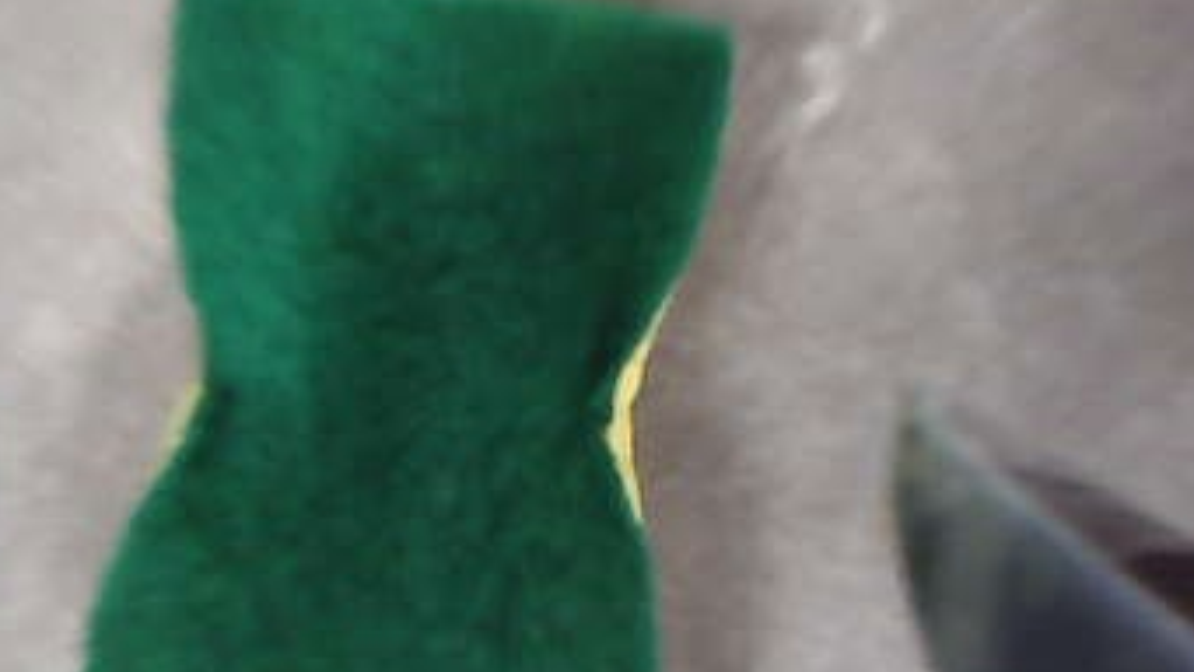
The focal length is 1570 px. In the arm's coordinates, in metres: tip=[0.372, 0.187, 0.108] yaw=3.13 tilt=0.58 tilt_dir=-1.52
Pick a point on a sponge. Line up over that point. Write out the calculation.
Sponge: pixel (376, 631)
Where the gripper would land: (462, 484)
Error right in the image ≈ -0.010 m
Error up in the image ≈ -0.015 m
Image right, in the arm's axes = (cos(yaw), sin(yaw)) = (cos(3.13), sin(3.13)) = (-1.000, 0.012)
Image up, in the arm's axes = (-sin(yaw), cos(yaw)) = (-0.012, -1.000)
Move = error right * image right + error up * image up = -0.010 * (-1.000, 0.012) + (-0.015) * (-0.012, -1.000) = (0.010, 0.015) m
Goal = tip + move = (0.372, 0.187) + (0.010, 0.015) = (0.382, 0.202) m
Length of the move = sqrt(0.010^2 + 0.015^2) = 0.018 m
Lined up already (within 0.02 m)? 0.018 < 0.02, so yes
